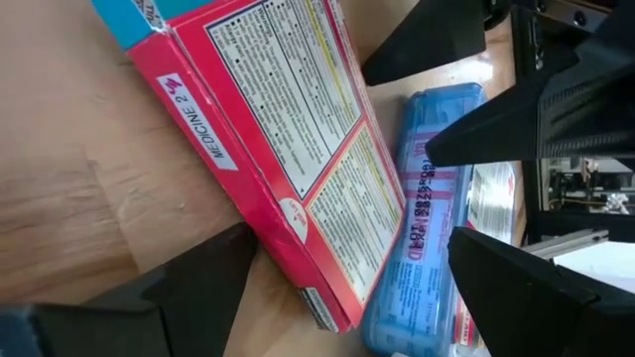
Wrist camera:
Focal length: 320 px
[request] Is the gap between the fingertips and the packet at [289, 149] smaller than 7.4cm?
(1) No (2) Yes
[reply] (2) Yes
